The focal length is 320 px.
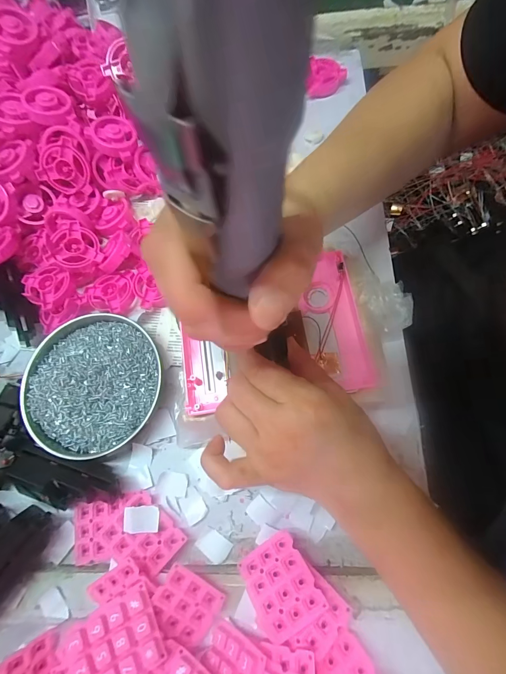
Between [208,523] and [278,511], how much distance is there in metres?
0.064

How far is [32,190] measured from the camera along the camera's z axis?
1.176 feet

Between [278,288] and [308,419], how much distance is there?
0.098 meters

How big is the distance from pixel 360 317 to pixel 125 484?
269mm

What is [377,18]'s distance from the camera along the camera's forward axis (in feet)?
1.396

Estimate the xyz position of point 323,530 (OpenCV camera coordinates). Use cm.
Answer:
(6.1, 16.7, 27.6)

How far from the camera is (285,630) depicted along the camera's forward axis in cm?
23.5

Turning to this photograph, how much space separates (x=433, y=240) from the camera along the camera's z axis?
0.390 m

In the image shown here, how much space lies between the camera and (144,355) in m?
0.323

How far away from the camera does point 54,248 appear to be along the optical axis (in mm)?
332

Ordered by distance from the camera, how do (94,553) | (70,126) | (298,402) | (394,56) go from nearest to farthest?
(298,402)
(94,553)
(70,126)
(394,56)

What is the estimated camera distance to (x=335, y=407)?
201 mm

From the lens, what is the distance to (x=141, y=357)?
0.322 m

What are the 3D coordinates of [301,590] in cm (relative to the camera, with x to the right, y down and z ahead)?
(3.7, 19.1, 24.0)

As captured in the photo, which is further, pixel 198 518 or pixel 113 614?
pixel 198 518

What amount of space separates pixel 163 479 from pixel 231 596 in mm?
110

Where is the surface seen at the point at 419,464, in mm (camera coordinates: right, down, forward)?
(152, 116, 291)

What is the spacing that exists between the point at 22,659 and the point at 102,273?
33.4 cm

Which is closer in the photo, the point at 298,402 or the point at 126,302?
the point at 298,402

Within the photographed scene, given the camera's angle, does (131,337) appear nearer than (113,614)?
No

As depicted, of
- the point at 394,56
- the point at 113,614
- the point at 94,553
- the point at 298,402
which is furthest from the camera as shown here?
the point at 394,56

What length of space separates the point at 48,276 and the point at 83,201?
0.098 meters

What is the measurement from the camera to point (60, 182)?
35.7 centimetres
